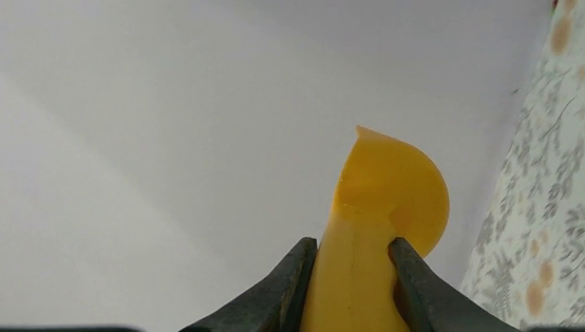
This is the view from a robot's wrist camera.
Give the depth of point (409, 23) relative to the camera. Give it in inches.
~20.8 inches
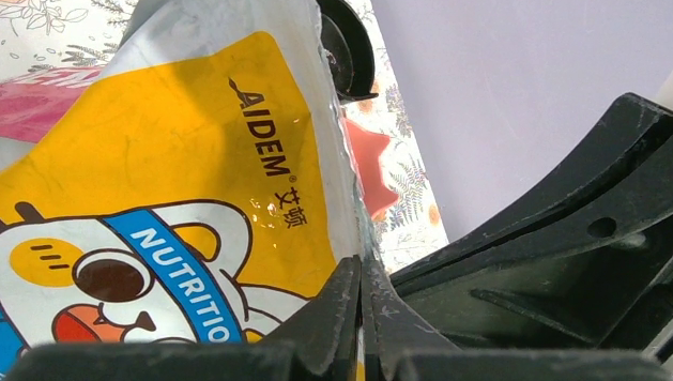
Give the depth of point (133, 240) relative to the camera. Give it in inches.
~6.1 inches
